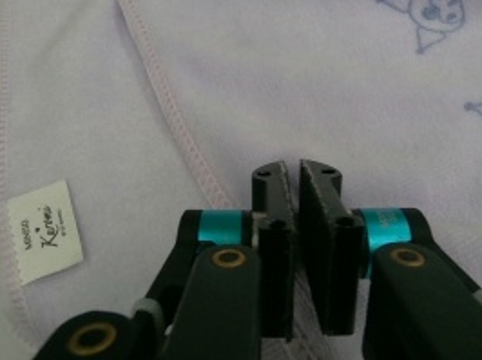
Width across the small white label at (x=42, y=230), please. ~2.0 cm.
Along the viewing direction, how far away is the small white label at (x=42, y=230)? ~12.0 cm.
